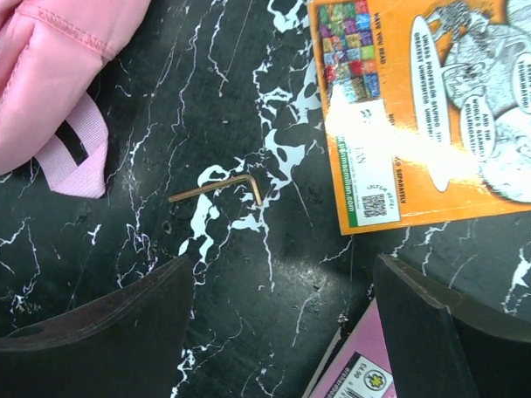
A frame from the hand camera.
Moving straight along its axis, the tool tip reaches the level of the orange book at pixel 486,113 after 0.082 m.
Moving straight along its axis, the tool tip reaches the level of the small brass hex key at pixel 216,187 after 0.090 m.
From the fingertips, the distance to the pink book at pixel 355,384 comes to 0.088 m.
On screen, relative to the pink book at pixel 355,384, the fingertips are higher.
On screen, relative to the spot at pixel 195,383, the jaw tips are higher.
